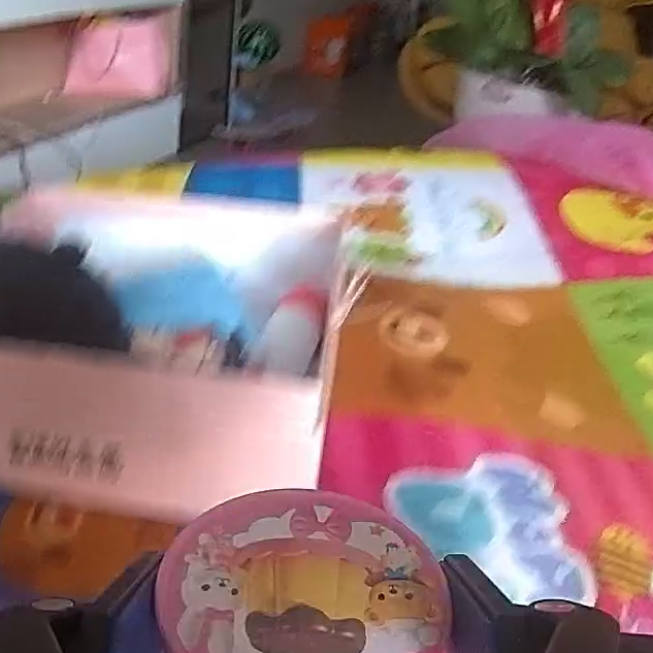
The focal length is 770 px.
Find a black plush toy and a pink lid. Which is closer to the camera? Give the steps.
Black plush toy: pixel (18, 290), depth ≈ 33.5 cm
Pink lid: pixel (303, 611), depth ≈ 11.7 cm
Depths: 11.7 < 33.5
Answer: pink lid
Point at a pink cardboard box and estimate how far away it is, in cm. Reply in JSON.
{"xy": [69, 424], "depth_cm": 28.4}
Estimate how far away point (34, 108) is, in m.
2.02
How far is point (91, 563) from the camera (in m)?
0.28
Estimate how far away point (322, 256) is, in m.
0.43
